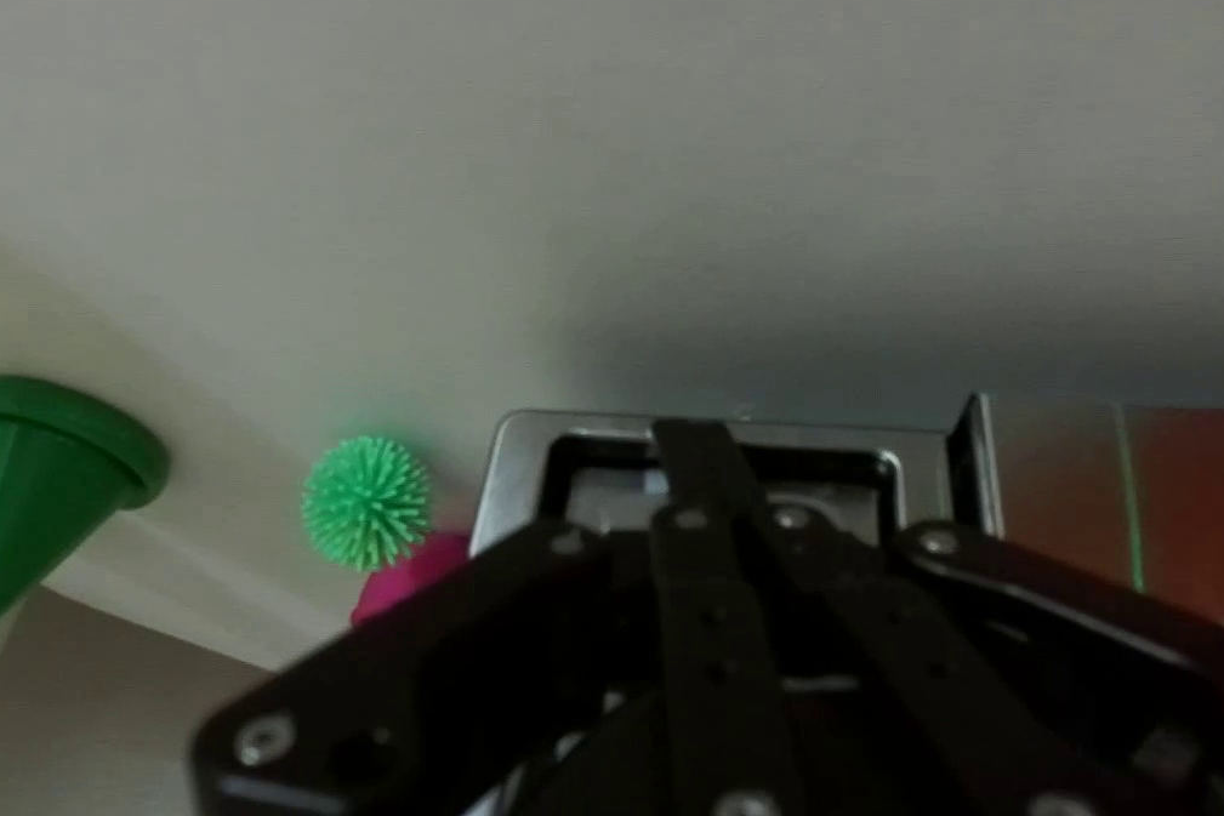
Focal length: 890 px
From the image, the width of the green spiky ball is estimated at four centimetres.
The estimated depth of the green spiky ball from the camera is twenty-five centimetres.
